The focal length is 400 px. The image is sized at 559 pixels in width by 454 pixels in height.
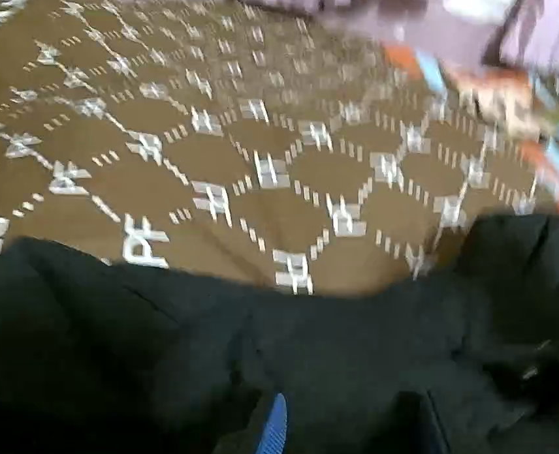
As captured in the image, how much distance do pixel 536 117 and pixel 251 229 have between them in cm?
87.4

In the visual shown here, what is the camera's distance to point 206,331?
139 millimetres

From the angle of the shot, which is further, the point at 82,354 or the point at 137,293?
the point at 137,293

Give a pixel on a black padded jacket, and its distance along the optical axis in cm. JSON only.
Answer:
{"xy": [86, 349], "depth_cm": 12.4}

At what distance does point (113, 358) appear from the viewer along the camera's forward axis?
12.5 cm

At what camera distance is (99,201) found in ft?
0.771

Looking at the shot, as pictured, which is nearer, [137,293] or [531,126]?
[137,293]

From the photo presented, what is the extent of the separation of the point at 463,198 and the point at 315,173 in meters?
0.139

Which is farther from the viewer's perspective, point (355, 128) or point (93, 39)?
point (93, 39)

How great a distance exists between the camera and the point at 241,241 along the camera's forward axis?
0.261 metres

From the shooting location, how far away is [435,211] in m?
0.324

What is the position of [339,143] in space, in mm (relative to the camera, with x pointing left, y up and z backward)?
(-53, 77, -360)

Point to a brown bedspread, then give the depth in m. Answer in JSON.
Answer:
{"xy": [249, 121], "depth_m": 0.366}

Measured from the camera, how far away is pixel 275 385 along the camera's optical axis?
0.128 metres

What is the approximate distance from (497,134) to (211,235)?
1.175 ft

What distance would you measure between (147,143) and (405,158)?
229 millimetres

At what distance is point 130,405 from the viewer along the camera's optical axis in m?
0.117

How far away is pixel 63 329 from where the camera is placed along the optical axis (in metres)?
0.126

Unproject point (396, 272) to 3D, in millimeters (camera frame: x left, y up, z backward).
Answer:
(-85, -33, -282)
